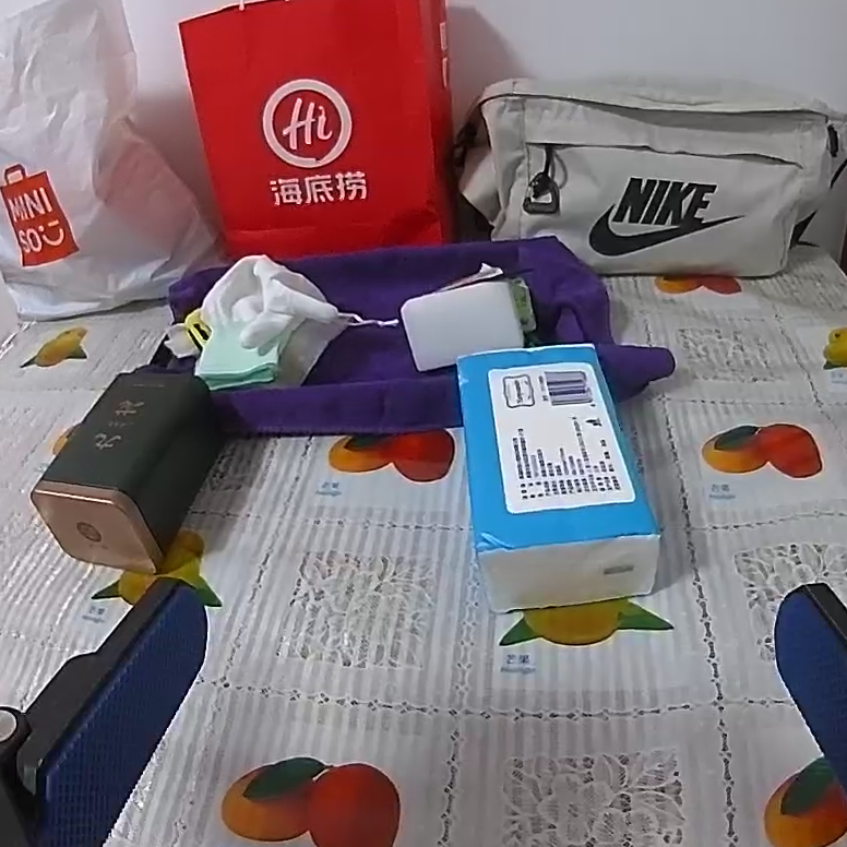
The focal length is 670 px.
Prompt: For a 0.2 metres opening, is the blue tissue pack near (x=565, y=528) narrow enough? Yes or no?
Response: yes

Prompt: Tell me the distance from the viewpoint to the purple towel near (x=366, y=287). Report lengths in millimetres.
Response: The camera is separated from the purple towel near (x=366, y=287) by 601 millimetres.

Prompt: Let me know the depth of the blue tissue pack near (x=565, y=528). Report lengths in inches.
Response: Seen from the camera, the blue tissue pack near (x=565, y=528) lies at a depth of 12.2 inches.

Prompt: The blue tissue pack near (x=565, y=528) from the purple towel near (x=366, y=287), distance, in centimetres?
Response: The estimated distance from the purple towel near (x=366, y=287) to the blue tissue pack near (x=565, y=528) is 36.5 centimetres.

